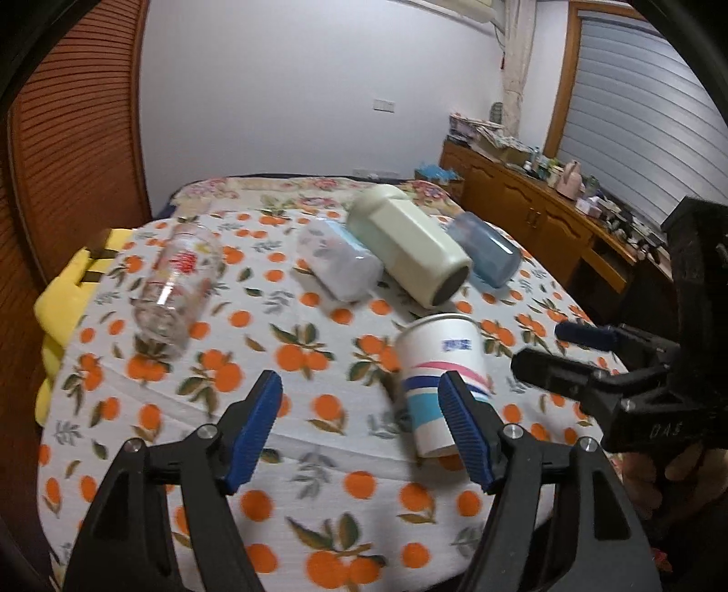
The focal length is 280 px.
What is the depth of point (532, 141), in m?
1.599
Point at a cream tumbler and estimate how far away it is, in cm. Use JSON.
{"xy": [409, 251], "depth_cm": 26.1}
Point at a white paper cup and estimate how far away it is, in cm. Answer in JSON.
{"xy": [441, 344], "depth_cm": 17.3}
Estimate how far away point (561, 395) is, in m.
0.100
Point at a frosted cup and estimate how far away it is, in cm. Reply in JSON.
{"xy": [336, 264], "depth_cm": 25.4}
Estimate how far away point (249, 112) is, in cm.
153.0
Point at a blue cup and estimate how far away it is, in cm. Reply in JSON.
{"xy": [484, 254], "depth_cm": 32.7}
